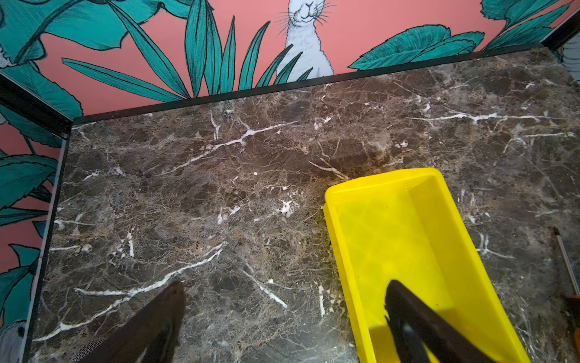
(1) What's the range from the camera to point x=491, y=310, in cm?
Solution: 25 centimeters
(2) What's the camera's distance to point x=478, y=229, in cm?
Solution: 35 centimeters
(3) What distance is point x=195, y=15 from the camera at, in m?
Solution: 0.33 meters
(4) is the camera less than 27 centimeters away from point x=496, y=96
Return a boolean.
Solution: false
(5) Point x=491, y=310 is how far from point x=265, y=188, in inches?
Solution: 13 inches
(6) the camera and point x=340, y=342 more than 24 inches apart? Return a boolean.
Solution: false
